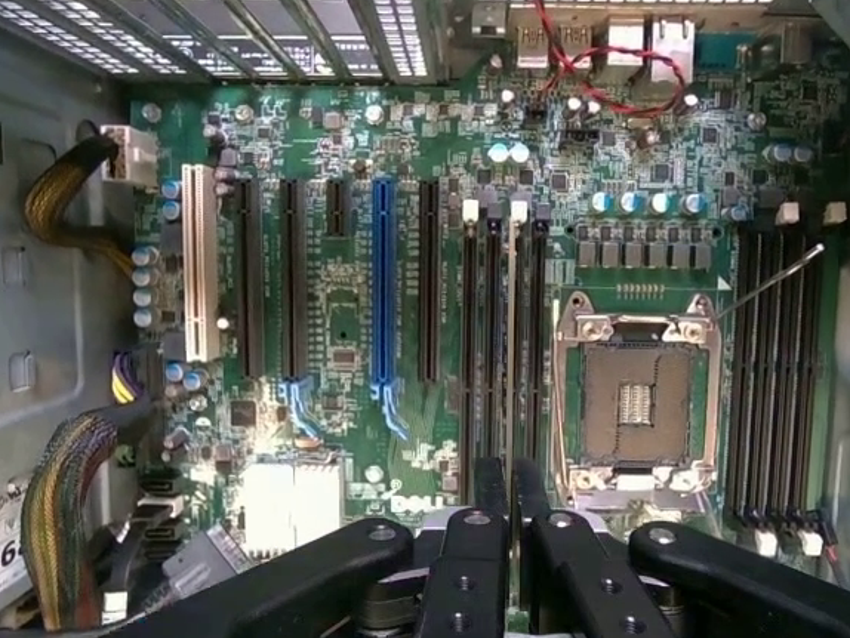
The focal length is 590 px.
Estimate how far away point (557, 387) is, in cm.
26.2
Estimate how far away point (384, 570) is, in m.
0.096
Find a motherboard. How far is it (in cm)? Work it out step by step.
Location: (397, 281)
Endpoints: (136, 314), (835, 275)
Size in pixels = √((835 − 136)² + (314 − 275)²) = 700 px
Actual size ≈ 31.4 cm
Depth = focal length × actual size / size in pixels = 590 × 31.4 / 700 = 26.5 cm
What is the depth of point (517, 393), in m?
0.266
